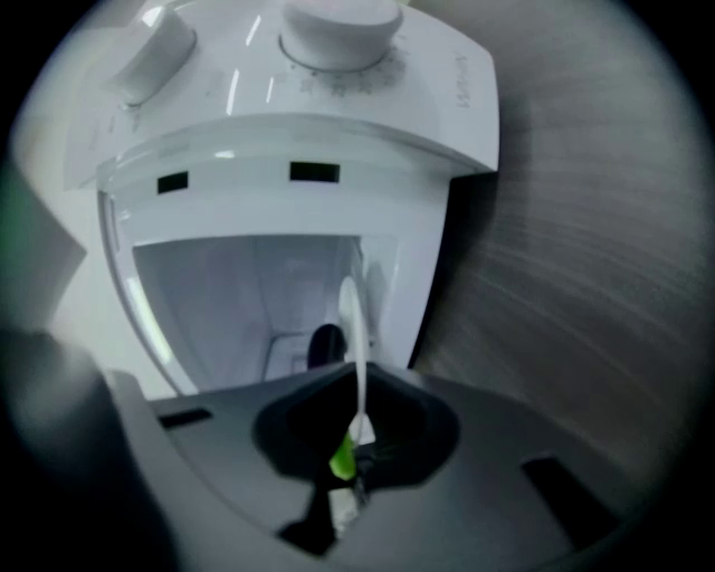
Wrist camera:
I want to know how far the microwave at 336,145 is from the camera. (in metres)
About 0.059 metres from the camera.
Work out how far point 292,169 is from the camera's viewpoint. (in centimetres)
Its depth is about 6.7 centimetres.
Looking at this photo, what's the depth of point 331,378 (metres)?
Approximately 0.079 metres.
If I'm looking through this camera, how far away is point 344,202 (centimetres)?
Depth: 8.2 centimetres.
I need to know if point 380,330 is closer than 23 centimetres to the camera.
Yes.
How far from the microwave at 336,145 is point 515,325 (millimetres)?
They're about 127 millimetres apart.
